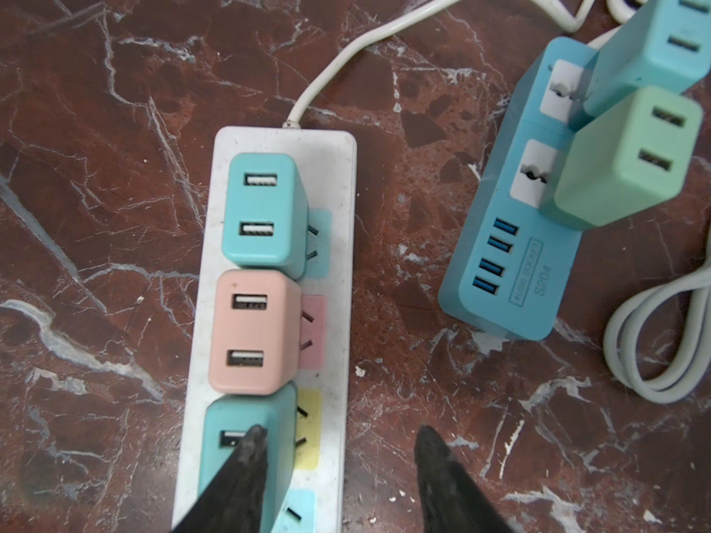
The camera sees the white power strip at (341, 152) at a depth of 16 cm.
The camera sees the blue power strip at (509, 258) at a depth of 16 cm.
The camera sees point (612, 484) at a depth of 17 cm.
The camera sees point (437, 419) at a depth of 17 cm.
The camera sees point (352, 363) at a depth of 18 cm.
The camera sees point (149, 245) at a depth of 18 cm.
